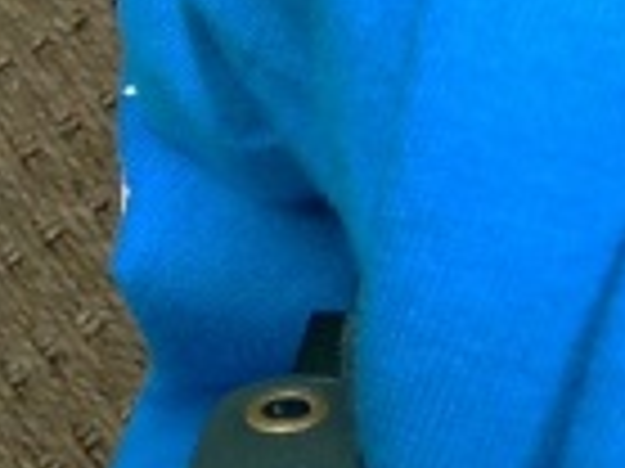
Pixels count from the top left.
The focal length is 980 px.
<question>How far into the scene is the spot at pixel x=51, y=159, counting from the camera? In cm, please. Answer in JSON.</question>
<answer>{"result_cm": 29.1}</answer>
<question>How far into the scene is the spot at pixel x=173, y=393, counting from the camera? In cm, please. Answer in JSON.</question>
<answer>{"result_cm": 11.6}</answer>
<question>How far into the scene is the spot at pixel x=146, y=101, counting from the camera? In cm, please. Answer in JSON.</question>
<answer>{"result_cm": 10.4}</answer>
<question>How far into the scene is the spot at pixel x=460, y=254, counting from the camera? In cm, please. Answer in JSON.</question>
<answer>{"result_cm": 6.7}</answer>
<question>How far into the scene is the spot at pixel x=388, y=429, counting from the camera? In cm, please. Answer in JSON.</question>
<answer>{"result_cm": 6.9}</answer>
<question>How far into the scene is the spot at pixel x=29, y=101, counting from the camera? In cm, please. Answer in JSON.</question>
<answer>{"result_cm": 29.6}</answer>
